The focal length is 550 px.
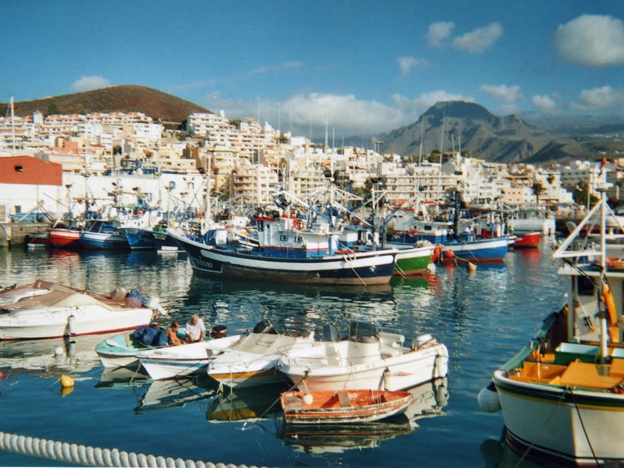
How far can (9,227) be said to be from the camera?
54.8 meters

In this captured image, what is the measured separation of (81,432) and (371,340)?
6.58 m

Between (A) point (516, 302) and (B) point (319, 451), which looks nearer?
(B) point (319, 451)

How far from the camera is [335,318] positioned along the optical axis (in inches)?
890

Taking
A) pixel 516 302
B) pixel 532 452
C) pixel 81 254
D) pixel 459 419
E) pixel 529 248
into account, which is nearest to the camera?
pixel 532 452

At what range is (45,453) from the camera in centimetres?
814

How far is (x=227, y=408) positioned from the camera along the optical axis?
1248cm

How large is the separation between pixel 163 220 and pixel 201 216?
606cm

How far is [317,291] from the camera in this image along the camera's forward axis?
29.2m

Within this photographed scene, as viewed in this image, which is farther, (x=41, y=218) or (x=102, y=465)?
(x=41, y=218)

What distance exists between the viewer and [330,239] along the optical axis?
1259 inches

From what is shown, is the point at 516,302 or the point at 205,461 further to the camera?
the point at 516,302

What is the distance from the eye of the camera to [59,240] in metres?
52.5

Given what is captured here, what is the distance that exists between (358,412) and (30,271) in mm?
31669

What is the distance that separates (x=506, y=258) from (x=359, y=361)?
38426 millimetres

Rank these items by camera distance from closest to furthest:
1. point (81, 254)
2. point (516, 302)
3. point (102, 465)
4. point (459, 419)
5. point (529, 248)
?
point (102, 465), point (459, 419), point (516, 302), point (81, 254), point (529, 248)

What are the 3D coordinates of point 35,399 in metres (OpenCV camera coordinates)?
(-6.46, 3.88, 12.89)

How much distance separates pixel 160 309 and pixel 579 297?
14994mm

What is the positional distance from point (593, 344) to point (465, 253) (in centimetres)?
3396

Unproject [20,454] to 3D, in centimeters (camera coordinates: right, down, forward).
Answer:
(-448, 338, 846)

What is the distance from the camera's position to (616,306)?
11393 mm

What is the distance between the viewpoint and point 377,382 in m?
12.7

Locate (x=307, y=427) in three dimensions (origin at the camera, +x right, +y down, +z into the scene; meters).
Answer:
(-0.09, 3.88, 11.04)
